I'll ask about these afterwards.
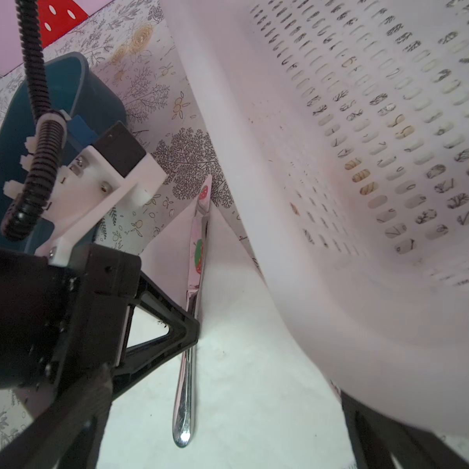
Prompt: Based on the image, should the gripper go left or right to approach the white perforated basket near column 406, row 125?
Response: right

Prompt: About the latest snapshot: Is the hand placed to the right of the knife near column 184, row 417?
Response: Yes.

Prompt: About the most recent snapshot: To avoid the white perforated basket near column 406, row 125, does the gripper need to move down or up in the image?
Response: down

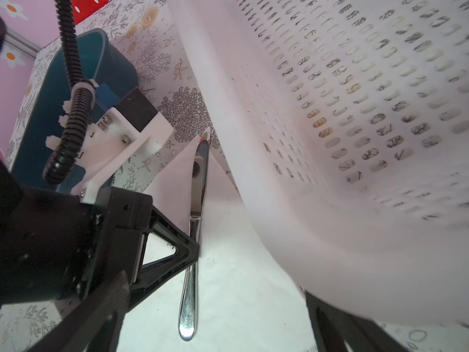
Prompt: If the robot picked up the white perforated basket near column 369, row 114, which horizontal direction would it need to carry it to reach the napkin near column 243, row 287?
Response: left

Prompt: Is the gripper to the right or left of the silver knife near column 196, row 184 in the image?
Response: right

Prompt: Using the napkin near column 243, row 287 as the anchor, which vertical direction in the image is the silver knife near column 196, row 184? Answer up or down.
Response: up

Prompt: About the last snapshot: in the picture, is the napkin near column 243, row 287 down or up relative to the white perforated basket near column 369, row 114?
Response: down

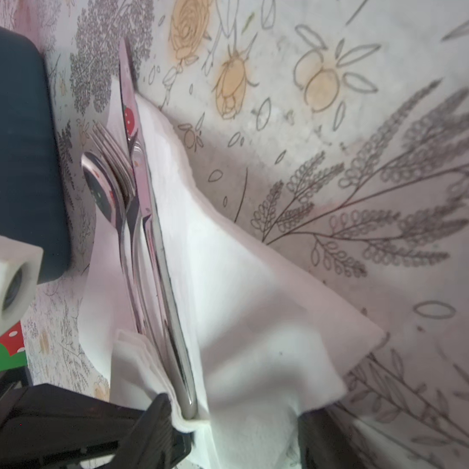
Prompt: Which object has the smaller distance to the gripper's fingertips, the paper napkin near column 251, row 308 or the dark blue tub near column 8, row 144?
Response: paper napkin

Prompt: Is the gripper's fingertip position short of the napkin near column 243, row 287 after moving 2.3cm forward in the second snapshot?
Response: Yes.

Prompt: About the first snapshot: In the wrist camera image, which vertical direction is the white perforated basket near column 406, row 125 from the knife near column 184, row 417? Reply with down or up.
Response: up

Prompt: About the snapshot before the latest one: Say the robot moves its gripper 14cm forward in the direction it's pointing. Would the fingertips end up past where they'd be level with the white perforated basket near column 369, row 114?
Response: Yes.

